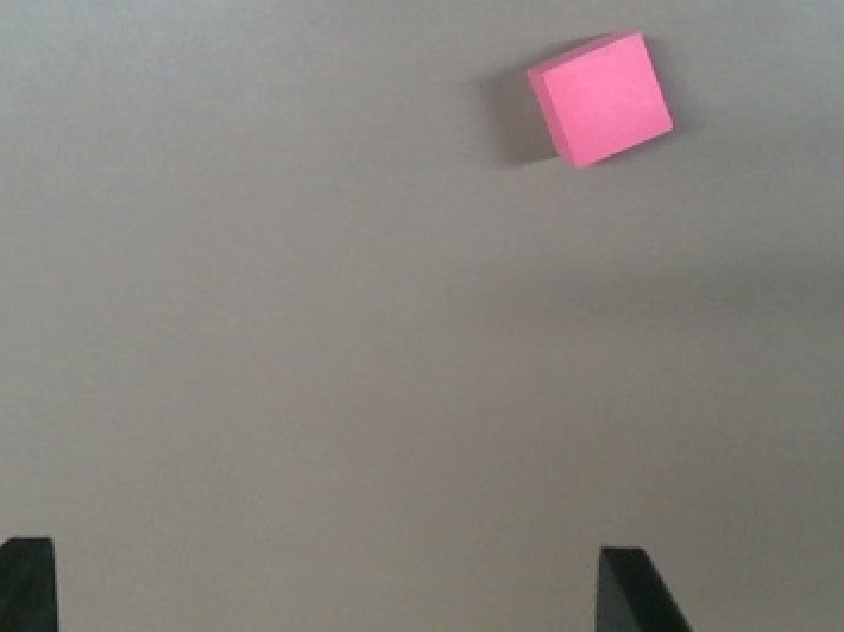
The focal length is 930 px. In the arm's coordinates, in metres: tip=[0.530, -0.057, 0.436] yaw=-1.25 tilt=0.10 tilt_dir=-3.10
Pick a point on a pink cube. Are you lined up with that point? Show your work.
Pink cube: pixel (602, 103)
Going straight down, the gripper lands at: (388, 222)
Error right in the picture ~ 0.125 m
Error up in the picture ~ 0.077 m
Picture right, in the arm's axes = (cos(yaw), sin(yaw)) = (cos(-1.25), sin(-1.25)) = (0.315, -0.949)
Picture up, in the arm's axes = (-sin(yaw), cos(yaw)) = (0.949, 0.315)
Move = error right * picture right + error up * picture up = 0.125 * (0.315, -0.949) + 0.077 * (0.949, 0.315) = (0.112, -0.094) m
Goal = tip + move = (0.530, -0.057) + (0.112, -0.094) = (0.642, -0.151) m
Length of the move = sqrt(0.112**2 + (-0.094)**2) = 0.146 m
Lined up (within 0.02 m)? 0.146 >= 0.02, so no
